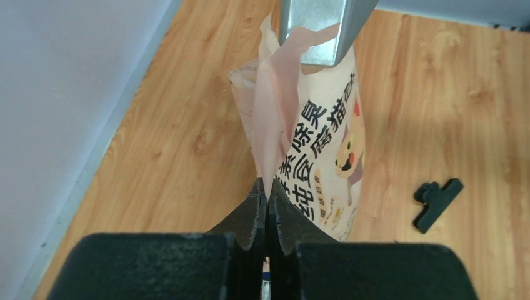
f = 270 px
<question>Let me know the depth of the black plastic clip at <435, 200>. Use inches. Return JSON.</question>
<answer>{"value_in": 15.3}</answer>
